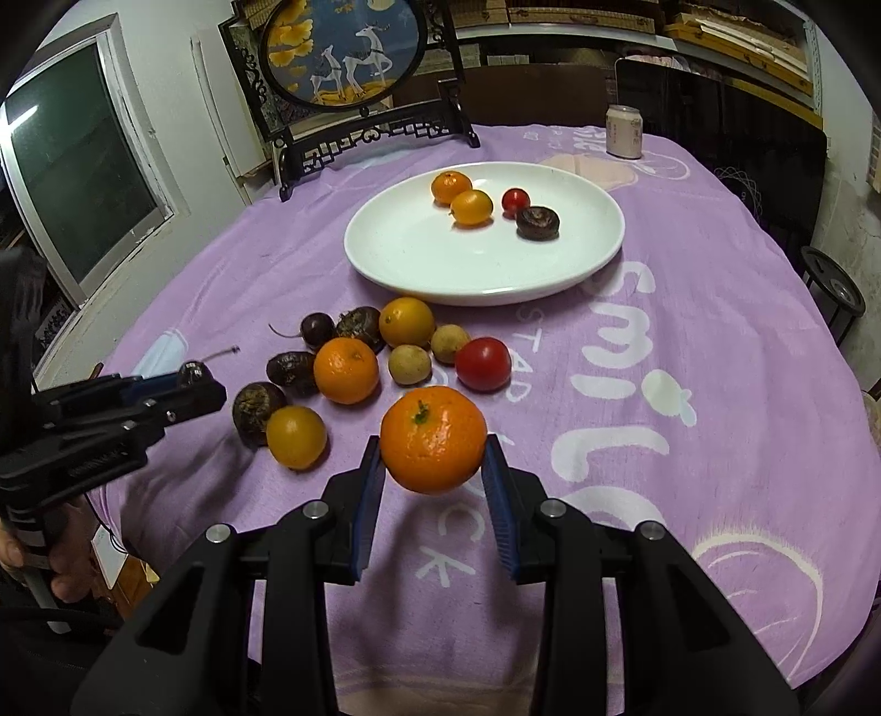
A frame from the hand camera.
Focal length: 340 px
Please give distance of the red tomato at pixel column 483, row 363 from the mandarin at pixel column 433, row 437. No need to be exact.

9 centimetres

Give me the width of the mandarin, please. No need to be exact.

3 centimetres

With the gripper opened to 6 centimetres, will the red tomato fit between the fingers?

yes

